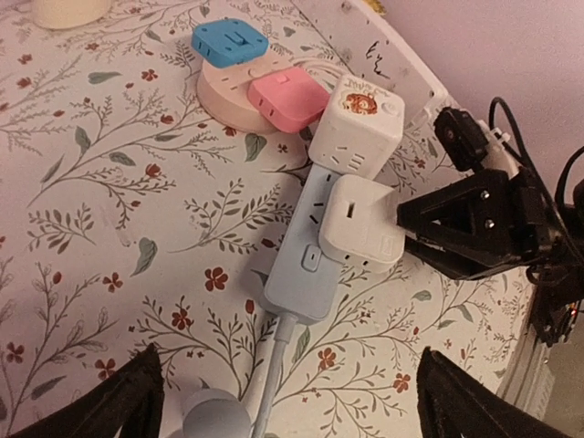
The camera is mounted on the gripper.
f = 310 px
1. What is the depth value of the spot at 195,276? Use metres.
0.196 m
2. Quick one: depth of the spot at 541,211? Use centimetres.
16.2 cm
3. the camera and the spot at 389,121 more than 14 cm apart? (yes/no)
Yes
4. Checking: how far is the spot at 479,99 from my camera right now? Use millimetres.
516 mm
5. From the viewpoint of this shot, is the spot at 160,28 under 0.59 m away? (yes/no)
Yes
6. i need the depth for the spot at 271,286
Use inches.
7.4 in
